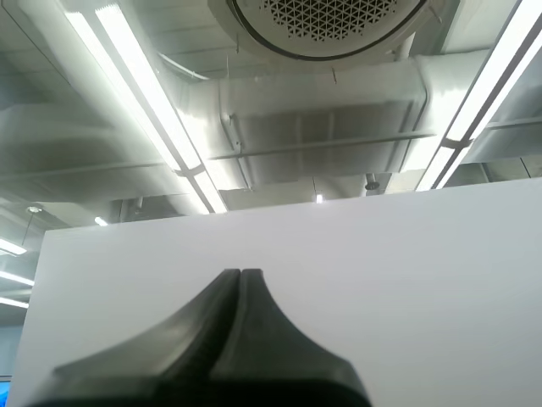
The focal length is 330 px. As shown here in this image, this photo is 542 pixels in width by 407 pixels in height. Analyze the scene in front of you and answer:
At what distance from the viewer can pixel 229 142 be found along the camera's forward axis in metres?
2.384

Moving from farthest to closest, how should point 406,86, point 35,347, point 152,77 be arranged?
point 406,86, point 152,77, point 35,347

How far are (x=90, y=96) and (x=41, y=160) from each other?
721 millimetres

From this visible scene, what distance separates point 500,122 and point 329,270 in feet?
7.718

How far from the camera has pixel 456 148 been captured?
6.734ft

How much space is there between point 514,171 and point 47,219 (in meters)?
4.566

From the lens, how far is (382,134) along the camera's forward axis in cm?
233.1

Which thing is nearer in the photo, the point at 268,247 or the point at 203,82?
the point at 268,247

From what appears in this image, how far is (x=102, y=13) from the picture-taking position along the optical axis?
4.076 ft

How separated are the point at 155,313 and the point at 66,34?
1.708m

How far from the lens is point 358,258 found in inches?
22.43

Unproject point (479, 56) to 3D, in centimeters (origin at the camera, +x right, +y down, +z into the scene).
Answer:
(129.6, -93.5, 208.4)

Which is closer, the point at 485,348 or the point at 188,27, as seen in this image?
the point at 485,348

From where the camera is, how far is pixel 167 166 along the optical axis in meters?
2.451

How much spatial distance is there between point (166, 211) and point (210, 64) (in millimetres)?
1716

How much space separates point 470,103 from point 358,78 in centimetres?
68.7

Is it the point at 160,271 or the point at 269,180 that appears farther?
the point at 269,180

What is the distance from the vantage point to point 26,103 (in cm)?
225.9

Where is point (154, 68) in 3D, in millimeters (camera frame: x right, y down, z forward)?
(-562, -617, 1503)

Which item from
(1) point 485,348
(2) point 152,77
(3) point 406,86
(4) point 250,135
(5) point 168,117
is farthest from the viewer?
(4) point 250,135

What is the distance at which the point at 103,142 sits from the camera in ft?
7.216

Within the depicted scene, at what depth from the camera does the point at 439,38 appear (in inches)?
79.85

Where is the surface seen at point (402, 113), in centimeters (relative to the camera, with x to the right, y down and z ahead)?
(82.6, -58.8, 215.7)
